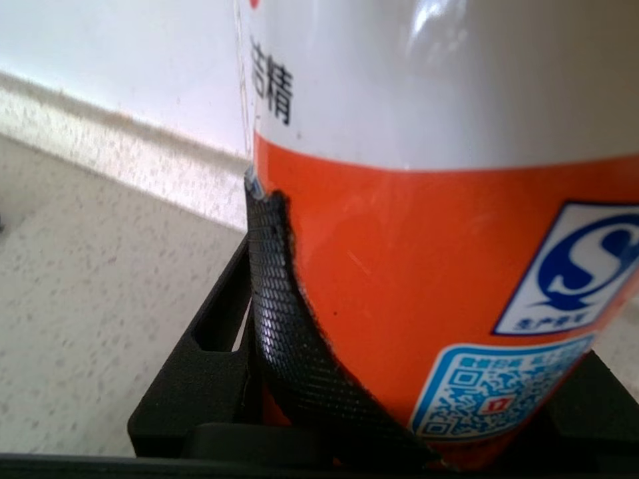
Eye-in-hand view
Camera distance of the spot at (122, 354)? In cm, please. 20.2 centimetres
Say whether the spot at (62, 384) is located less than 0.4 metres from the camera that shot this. yes
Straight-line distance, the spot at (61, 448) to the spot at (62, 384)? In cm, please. 2.7 centimetres
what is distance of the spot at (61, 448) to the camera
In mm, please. 175 millimetres
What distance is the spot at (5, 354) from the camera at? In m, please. 0.197 metres
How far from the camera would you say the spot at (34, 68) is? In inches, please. 10.3 inches
